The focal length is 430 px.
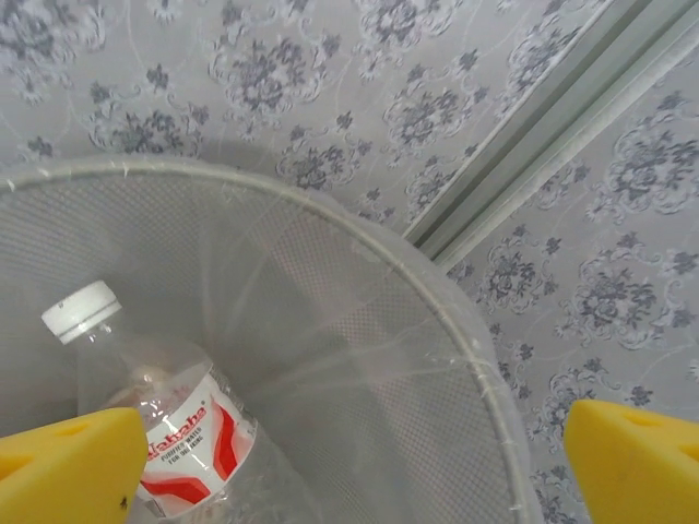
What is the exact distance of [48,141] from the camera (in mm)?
248

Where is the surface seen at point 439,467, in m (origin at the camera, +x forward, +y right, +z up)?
(0.220, 0.046, -0.107)

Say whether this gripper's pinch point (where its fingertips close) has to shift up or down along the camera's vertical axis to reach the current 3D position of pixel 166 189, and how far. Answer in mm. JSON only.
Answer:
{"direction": "up", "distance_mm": 70}

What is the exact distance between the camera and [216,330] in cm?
29.5

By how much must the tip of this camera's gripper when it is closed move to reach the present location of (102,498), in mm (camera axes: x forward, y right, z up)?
(-14, -48, -9)

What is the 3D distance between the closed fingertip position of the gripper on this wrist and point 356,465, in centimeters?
20.8

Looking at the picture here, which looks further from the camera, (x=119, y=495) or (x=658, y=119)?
(x=658, y=119)

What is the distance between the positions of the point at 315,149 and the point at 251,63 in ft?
0.257

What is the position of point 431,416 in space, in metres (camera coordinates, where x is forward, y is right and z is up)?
(0.227, 0.043, -0.082)

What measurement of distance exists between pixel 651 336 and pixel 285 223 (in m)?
0.229

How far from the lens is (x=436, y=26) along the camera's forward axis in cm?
24.5

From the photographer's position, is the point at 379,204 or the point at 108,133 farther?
the point at 379,204

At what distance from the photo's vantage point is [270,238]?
0.241 meters

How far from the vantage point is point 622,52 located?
0.848ft

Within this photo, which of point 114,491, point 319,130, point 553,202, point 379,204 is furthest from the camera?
point 379,204

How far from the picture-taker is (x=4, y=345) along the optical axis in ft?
0.633

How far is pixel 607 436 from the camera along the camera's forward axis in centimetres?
8.0

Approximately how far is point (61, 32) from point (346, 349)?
0.733 ft

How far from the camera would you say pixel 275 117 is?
0.271 m

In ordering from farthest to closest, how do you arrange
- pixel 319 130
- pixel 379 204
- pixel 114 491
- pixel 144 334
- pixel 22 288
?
pixel 379 204, pixel 319 130, pixel 144 334, pixel 22 288, pixel 114 491

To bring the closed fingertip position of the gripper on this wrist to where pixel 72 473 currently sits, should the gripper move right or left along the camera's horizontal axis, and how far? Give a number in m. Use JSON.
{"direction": "left", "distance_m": 0.048}

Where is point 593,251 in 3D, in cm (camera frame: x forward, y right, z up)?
(29.1, 16.6, 0.7)

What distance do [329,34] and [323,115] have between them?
5.5cm

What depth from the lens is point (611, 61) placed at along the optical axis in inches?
10.37

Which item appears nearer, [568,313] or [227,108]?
[227,108]

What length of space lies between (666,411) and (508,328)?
4.88 inches

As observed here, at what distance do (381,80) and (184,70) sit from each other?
117 mm
